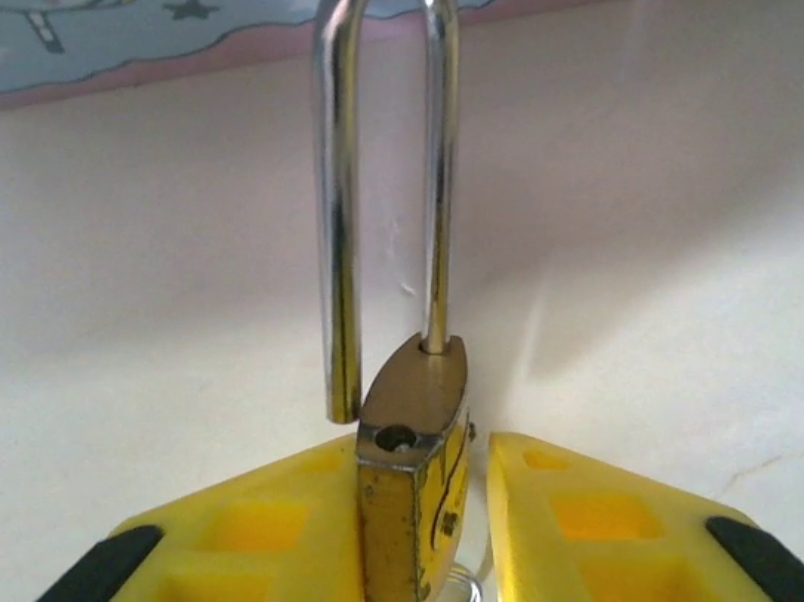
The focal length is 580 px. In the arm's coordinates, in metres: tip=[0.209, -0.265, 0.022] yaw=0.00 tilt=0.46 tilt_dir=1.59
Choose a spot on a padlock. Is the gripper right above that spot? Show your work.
Padlock: at (416, 454)
Where the gripper would land: (432, 462)
Offset right in the picture: about -0.001 m
Offset up in the picture: about 0.010 m
Picture right, in the arm's axes = (cos(yaw), sin(yaw)) = (cos(0.00), sin(0.00)) = (1.000, 0.000)
Picture up, in the arm's axes = (-sin(yaw), cos(yaw)) = (0.000, 1.000)
Move = offset right * picture right + offset up * picture up = -0.001 * (1.000, 0.000) + 0.010 * (0.000, 1.000) = (-0.001, 0.010) m
Goal = tip + move = (0.209, -0.265) + (-0.001, 0.010) = (0.208, -0.255) m
Length of the move = sqrt((-0.001)^2 + 0.010^2) = 0.010 m
Lined up (within 0.02 m)? 0.010 < 0.02, so yes
